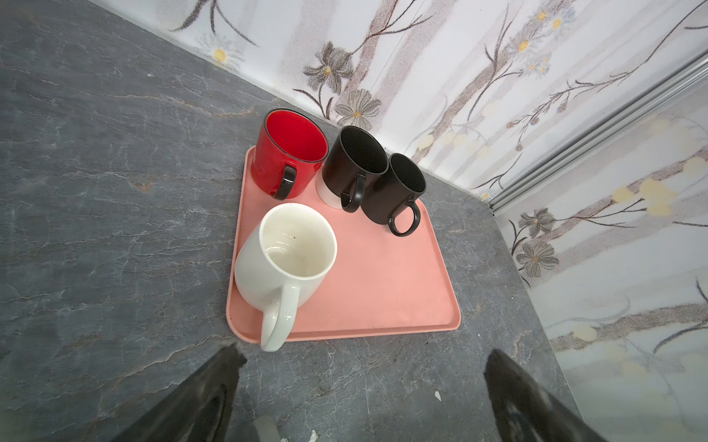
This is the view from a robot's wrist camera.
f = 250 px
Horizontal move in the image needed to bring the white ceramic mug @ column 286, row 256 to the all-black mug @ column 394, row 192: right.
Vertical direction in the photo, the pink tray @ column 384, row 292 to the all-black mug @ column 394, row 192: up.
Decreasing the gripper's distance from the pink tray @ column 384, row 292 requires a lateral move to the right.
